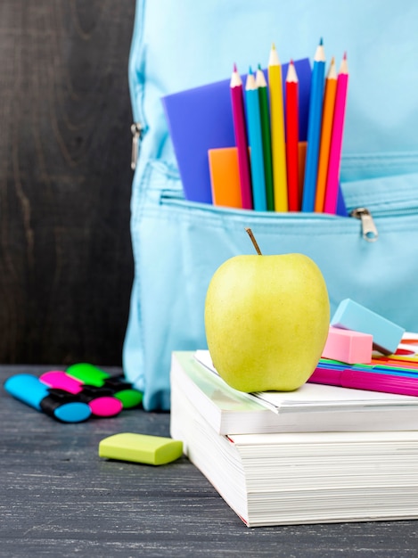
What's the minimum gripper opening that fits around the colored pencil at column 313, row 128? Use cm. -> 0.9
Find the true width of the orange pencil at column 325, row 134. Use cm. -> 0.6
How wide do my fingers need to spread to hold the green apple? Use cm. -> 7.3
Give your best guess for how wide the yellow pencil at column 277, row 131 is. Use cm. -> 0.7
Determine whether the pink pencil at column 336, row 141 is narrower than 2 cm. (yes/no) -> Yes.
